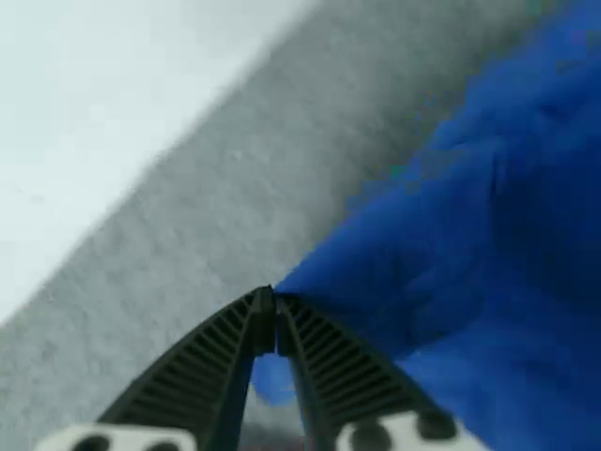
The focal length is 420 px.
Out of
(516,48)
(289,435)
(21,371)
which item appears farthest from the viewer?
(21,371)

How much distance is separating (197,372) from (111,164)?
28.8cm

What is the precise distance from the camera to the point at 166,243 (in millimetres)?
323

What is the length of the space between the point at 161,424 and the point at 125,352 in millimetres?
278

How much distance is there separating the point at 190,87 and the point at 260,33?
0.065 m

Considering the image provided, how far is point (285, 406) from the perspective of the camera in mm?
262

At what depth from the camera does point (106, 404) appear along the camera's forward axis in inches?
13.01

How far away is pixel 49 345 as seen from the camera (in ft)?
1.210

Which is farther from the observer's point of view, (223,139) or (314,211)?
(223,139)

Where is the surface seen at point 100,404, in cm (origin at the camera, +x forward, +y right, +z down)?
(33.4, -15.6, 14.0)

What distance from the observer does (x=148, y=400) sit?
0.276 ft

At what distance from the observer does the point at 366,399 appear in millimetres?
85

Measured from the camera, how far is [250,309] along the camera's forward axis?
0.121 metres

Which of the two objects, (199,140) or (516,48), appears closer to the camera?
(516,48)

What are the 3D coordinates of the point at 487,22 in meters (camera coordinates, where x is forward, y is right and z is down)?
(0.241, 0.107, -0.116)

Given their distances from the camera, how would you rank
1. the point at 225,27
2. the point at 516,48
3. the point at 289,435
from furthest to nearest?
the point at 225,27 > the point at 289,435 > the point at 516,48

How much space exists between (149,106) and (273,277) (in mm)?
163

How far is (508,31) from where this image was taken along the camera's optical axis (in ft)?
0.770

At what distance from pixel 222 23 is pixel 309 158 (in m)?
0.120

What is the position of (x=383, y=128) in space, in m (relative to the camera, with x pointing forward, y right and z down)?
(0.258, 0.052, -0.060)

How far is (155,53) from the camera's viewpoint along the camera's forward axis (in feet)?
1.004

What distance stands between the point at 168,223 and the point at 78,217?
3.58 inches

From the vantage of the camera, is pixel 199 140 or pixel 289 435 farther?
pixel 199 140
